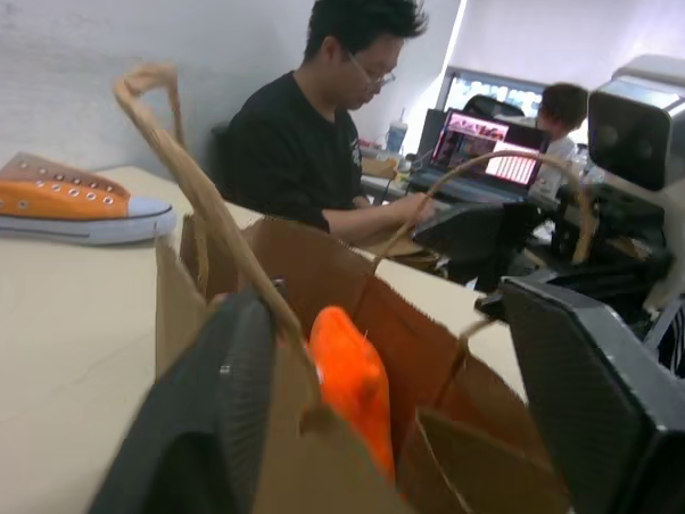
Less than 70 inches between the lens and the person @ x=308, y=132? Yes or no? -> yes
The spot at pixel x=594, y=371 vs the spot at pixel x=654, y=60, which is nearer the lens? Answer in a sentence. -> The nearer to the camera, of the spot at pixel x=594, y=371 and the spot at pixel x=654, y=60, is the spot at pixel x=594, y=371.
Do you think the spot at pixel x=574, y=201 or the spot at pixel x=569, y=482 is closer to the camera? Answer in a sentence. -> Measured from the camera, the closer of the spot at pixel x=574, y=201 and the spot at pixel x=569, y=482 is the spot at pixel x=569, y=482.
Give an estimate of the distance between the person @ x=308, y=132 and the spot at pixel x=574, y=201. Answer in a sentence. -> Taking depth into account, the person @ x=308, y=132 and the spot at pixel x=574, y=201 are 34.7 inches apart.
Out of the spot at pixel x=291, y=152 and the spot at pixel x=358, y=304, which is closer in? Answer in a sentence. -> Comparing how far the spot at pixel x=291, y=152 and the spot at pixel x=358, y=304 are from the camera, the nearer is the spot at pixel x=358, y=304.
